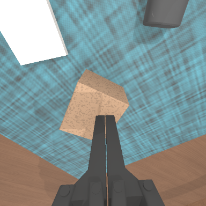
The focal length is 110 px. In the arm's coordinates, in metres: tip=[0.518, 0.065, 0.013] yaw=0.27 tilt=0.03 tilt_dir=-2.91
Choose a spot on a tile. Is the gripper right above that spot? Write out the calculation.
Tile: at (28, 29)
Going straight down, the gripper lands at: (105, 121)
Gap right in the image: about -0.073 m
Gap up in the image: about 0.086 m
Image right, in the arm's axes = (cos(yaw), sin(yaw)) = (cos(0.27), sin(0.27)) = (0.964, 0.267)
Image up, in the arm's axes = (-sin(yaw), cos(yaw)) = (-0.267, 0.964)
Move = gap right * image right + gap up * image up = -0.073 * (0.964, 0.267) + 0.086 * (-0.267, 0.964) = (-0.093, 0.063) m
New position = tip + move = (0.518, 0.065) + (-0.093, 0.063) = (0.425, 0.128) m
Distance to move = sqrt((-0.093)^2 + 0.063^2) = 0.112 m
Lined up (within 0.02 m)? 0.112 >= 0.02, so no
